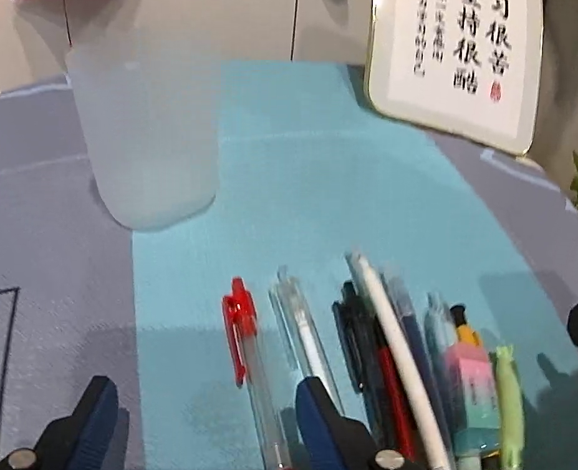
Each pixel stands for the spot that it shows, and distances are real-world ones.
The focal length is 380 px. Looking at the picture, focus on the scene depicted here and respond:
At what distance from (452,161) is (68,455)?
33.2 centimetres

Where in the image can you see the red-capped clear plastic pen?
[264, 411]

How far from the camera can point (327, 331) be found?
17.1cm

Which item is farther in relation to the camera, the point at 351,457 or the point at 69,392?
the point at 69,392

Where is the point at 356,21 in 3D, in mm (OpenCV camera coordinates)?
(136, -378, 599)

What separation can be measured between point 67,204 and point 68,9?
46.8 cm

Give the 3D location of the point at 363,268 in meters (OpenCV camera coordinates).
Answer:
(0.037, 0.016, 0.188)

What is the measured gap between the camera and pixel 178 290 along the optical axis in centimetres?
17.4

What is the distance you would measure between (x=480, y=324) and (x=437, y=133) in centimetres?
21.6

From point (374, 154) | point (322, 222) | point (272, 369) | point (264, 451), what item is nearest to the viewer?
point (264, 451)

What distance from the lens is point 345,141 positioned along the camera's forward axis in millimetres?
298

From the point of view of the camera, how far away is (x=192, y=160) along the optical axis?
187 mm

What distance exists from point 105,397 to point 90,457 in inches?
0.92

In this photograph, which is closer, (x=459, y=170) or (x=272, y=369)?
(x=272, y=369)

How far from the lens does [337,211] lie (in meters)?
0.232

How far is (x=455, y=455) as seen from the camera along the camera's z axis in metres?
0.128

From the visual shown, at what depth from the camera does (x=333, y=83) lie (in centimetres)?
38.6

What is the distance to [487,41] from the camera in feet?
1.027
